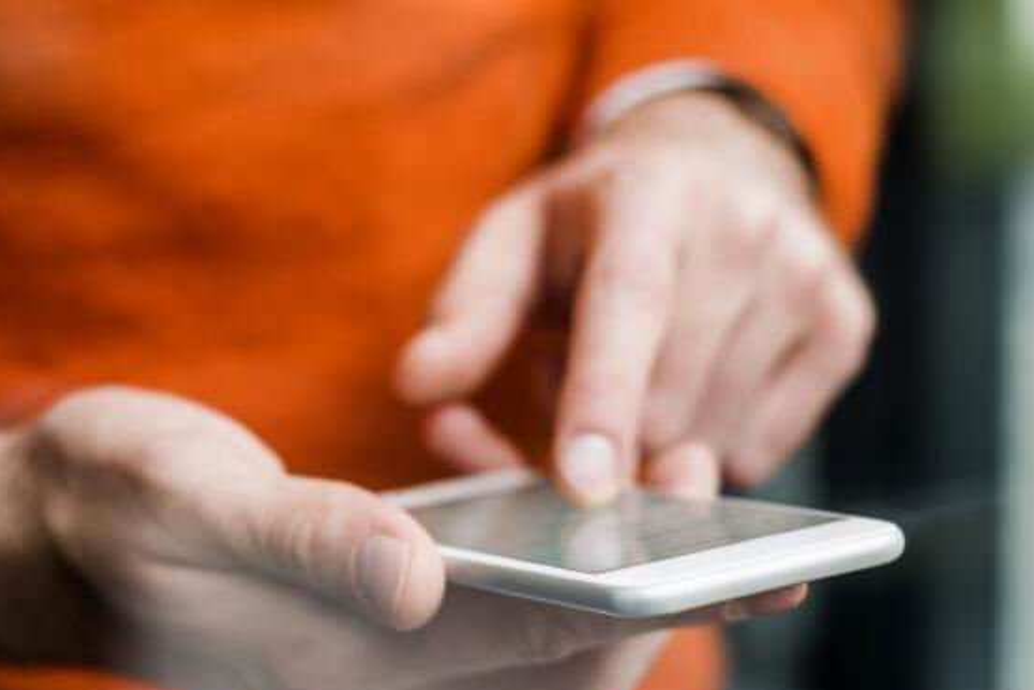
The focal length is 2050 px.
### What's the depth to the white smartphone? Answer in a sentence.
As far as I can tell, the white smartphone is 489 mm from the camera.

